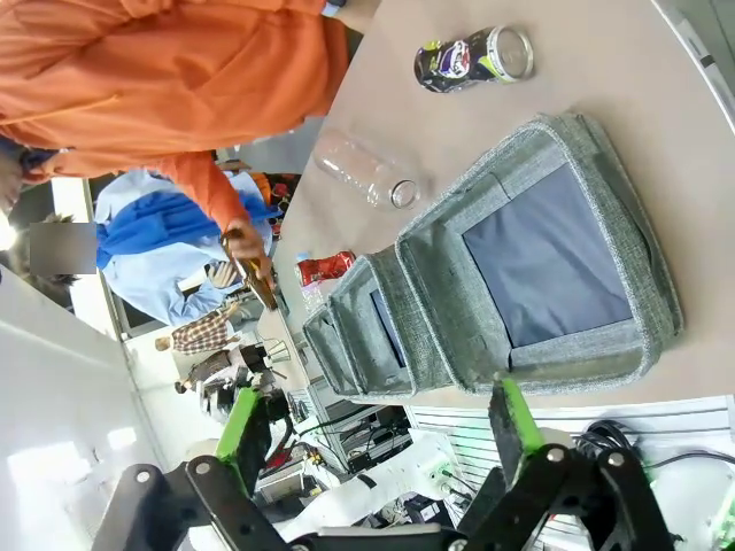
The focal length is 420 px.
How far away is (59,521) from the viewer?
163.2 cm

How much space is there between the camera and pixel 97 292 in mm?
4657

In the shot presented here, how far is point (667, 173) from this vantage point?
10.56 inches

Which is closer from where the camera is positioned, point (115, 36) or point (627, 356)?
point (627, 356)

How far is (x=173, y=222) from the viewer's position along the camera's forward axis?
47.08 inches

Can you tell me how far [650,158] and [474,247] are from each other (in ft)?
0.844

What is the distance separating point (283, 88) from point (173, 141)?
8.89 inches

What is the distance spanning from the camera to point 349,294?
0.831 metres

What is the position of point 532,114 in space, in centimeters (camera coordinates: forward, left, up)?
(37.1, -16.5, 17.0)

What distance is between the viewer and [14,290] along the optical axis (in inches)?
90.40

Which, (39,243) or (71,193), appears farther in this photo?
(71,193)

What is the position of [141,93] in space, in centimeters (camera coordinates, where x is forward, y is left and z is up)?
(55.7, 36.9, 30.9)

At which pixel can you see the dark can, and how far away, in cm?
(473, 59), 34.9 cm

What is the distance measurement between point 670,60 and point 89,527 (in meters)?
3.199

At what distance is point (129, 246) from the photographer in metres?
1.174

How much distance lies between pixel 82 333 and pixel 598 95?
466.8 centimetres

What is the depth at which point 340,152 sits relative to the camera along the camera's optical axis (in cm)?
63.1

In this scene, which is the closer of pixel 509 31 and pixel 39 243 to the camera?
pixel 509 31

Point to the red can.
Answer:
(327, 268)
